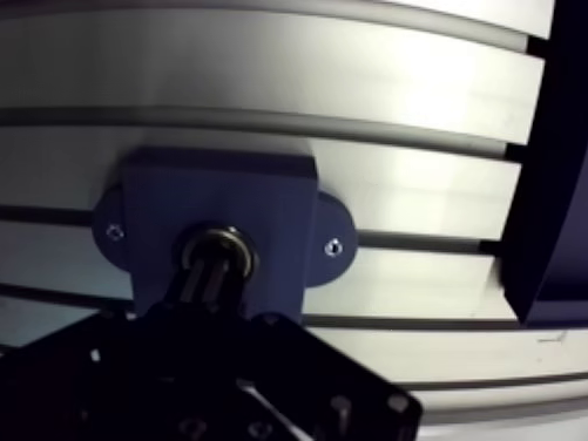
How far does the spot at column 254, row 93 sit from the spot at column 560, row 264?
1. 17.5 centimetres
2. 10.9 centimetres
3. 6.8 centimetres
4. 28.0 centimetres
1
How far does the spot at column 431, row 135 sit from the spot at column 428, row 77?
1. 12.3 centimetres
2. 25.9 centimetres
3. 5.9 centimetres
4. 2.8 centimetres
4
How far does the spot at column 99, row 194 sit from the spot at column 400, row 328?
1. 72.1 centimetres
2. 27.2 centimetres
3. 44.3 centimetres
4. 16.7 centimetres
4
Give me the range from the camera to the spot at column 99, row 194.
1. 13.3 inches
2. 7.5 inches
2
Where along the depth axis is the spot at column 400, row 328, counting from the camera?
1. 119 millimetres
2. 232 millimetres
2
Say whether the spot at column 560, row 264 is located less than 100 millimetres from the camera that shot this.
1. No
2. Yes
1
